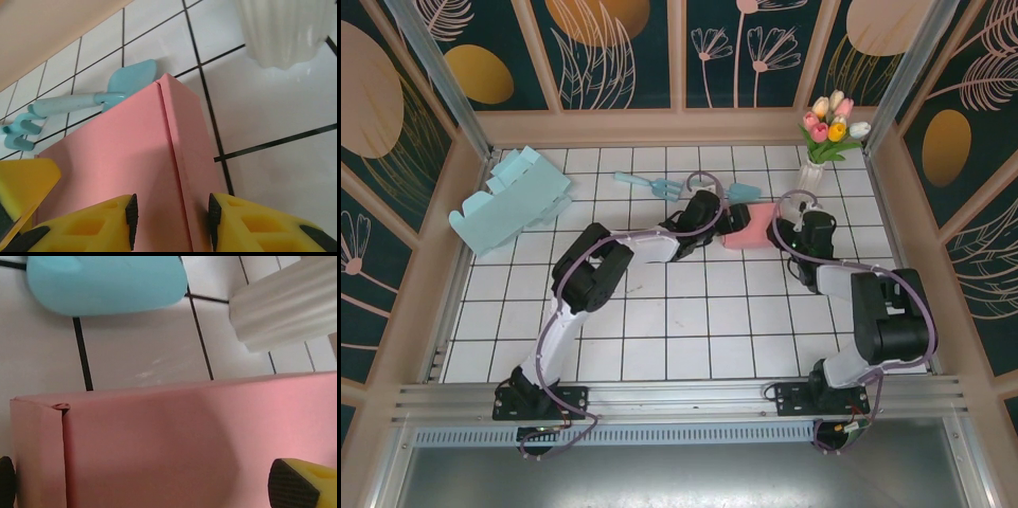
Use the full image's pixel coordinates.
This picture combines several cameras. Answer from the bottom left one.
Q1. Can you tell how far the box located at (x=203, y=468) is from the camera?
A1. ~10.2 cm

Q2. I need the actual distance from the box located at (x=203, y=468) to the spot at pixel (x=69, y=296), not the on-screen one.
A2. ~9.8 cm

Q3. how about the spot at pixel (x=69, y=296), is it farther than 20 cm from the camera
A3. No

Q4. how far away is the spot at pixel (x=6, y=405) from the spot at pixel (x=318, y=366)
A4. ~35.5 cm

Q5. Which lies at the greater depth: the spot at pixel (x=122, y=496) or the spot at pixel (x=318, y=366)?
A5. The spot at pixel (x=318, y=366)

